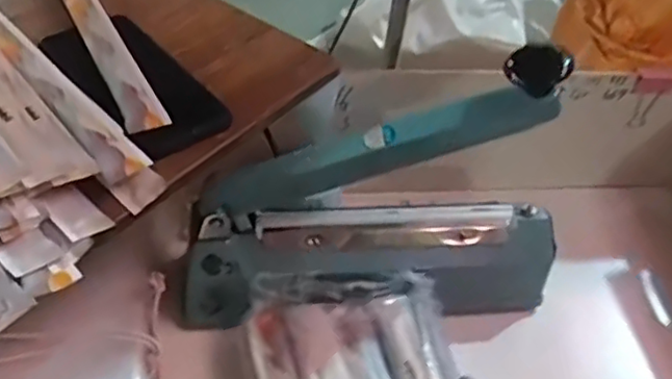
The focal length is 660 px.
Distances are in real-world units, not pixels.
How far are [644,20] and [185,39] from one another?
0.495 metres

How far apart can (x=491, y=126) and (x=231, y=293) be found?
0.769 ft

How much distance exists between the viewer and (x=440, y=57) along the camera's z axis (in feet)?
5.104

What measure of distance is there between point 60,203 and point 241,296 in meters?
0.167

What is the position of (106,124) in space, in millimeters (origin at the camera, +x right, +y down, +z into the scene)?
(-157, -44, 454)

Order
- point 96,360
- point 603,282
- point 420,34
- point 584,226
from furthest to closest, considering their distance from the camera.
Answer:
point 420,34, point 584,226, point 603,282, point 96,360

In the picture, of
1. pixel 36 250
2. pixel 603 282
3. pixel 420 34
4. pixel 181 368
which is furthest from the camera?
pixel 420 34

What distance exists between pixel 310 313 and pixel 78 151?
0.203m

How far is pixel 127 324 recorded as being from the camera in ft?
1.640

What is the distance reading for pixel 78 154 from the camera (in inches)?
16.43

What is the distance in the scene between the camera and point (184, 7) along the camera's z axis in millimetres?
612

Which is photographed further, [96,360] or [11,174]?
[96,360]

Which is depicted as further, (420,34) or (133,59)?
(420,34)

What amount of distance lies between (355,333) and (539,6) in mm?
1699

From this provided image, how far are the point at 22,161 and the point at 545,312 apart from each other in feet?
1.488

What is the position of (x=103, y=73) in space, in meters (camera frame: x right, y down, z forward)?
(-0.175, -0.087, 0.500)

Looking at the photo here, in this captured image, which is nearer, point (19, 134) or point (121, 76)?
point (19, 134)

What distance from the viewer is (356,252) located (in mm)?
530

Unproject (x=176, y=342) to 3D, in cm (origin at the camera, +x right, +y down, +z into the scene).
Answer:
(-13.0, 12.4, 54.0)

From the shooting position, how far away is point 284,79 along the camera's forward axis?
0.544 meters

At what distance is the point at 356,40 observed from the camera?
174.8 centimetres

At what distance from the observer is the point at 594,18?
774 millimetres

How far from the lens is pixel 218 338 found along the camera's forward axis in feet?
1.732
